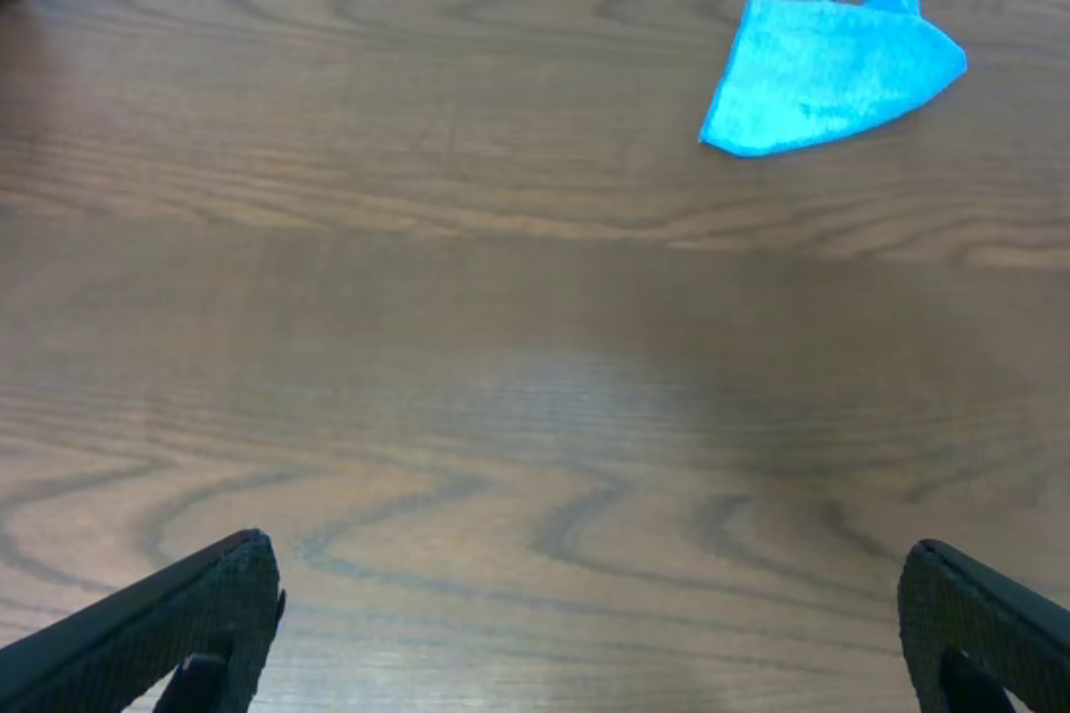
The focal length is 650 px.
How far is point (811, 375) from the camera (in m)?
0.427
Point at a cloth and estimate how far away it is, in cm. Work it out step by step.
Pixel: (841, 66)
Endpoints: (724, 78), (956, 78)
Size in pixels = 956 - 724 = 232 px
Actual size ≈ 18.2 cm
Depth = focal length * actual size / size in pixels = 650 * 18.2 / 232 = 51.0 cm
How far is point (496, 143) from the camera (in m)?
0.506
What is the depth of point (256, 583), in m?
0.090
